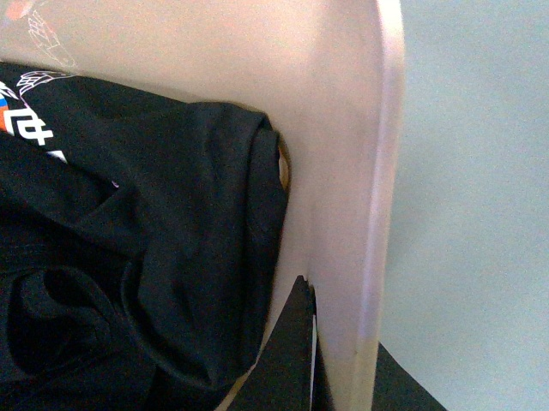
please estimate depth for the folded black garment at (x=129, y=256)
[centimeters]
Maybe 21.1cm.
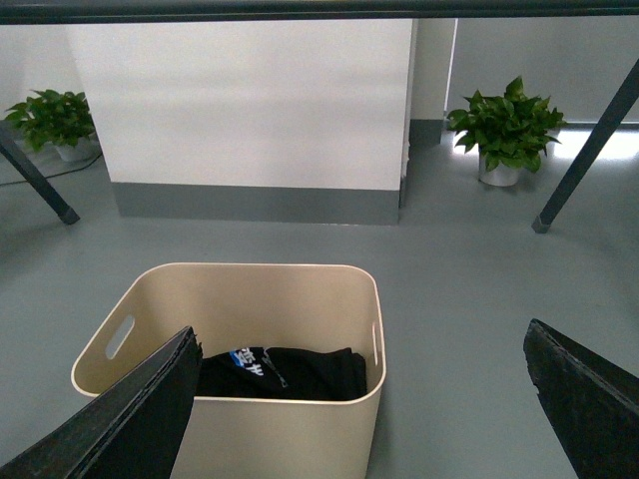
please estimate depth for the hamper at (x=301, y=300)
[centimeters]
Maybe 64.6cm.
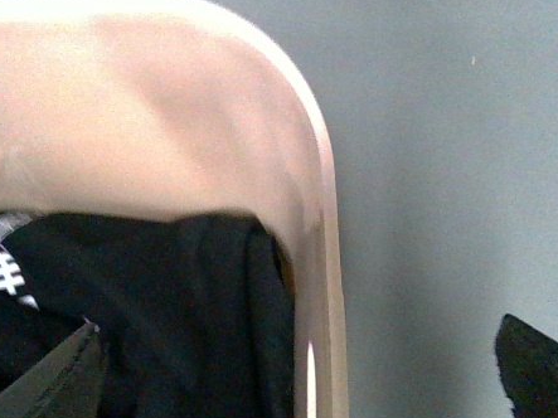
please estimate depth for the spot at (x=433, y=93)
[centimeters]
Maybe 35.1cm.
